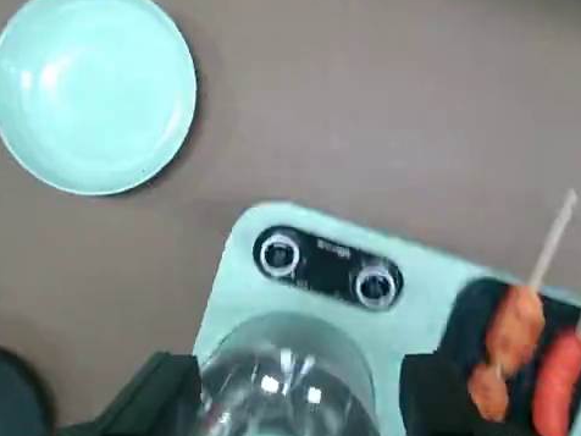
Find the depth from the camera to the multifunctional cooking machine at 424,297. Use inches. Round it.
16 inches.
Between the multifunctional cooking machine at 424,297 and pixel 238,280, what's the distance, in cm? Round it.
16 centimetres.
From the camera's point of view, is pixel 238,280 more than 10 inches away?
Yes.
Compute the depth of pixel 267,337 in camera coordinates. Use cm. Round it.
35 centimetres.
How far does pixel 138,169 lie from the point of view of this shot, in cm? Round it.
47 centimetres.
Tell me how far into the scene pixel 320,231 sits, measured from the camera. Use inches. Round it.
16 inches.
